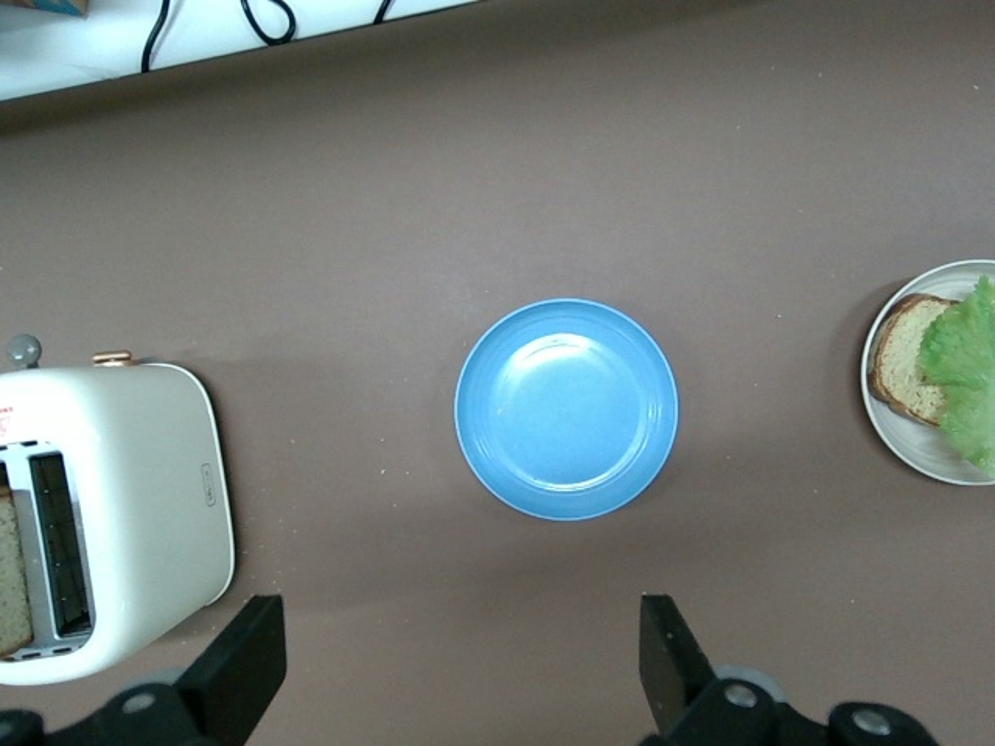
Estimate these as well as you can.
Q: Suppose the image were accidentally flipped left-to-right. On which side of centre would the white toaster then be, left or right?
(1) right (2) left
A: (1) right
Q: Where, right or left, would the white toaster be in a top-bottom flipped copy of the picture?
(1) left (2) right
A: (1) left
